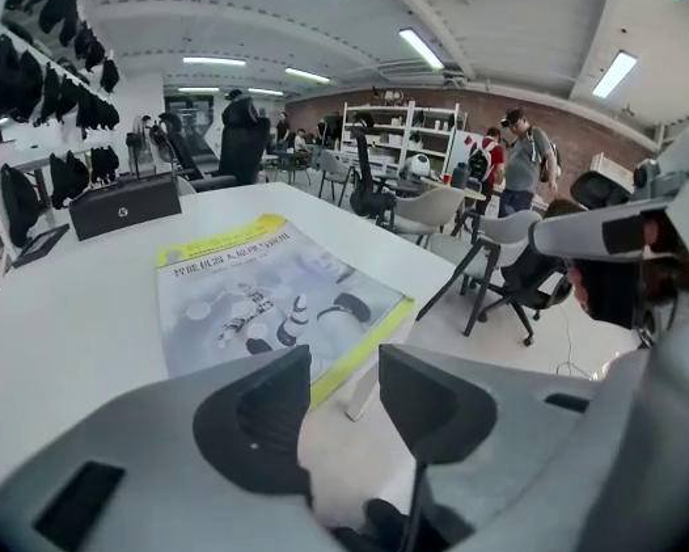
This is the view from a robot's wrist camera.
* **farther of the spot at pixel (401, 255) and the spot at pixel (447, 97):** spot at pixel (447, 97)
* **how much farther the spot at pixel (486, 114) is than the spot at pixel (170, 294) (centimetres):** 231
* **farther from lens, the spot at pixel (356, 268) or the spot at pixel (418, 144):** spot at pixel (418, 144)
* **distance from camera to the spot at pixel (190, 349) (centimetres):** 13
